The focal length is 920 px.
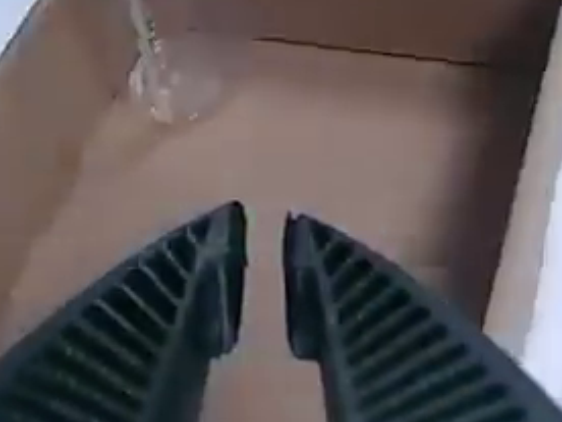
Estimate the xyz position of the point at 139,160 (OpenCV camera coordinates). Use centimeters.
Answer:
(-5.2, -1.9, 33.8)

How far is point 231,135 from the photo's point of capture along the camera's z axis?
33.5 centimetres

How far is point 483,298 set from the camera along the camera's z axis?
28.5 cm

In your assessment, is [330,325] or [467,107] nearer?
[330,325]

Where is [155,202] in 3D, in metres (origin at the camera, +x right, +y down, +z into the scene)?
(-0.044, -0.003, 0.328)

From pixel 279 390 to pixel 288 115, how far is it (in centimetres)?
10.3

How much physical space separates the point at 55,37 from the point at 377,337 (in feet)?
0.726

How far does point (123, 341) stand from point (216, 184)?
216 mm

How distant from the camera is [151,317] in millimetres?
115

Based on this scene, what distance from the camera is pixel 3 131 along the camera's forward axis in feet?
0.948

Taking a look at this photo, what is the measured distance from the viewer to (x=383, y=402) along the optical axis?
99 mm

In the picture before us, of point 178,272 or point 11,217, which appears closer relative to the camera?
point 178,272

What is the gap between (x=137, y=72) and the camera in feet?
1.025

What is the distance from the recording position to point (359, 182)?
31.5cm

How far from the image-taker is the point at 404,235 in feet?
0.987

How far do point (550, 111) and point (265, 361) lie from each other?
11.3 centimetres
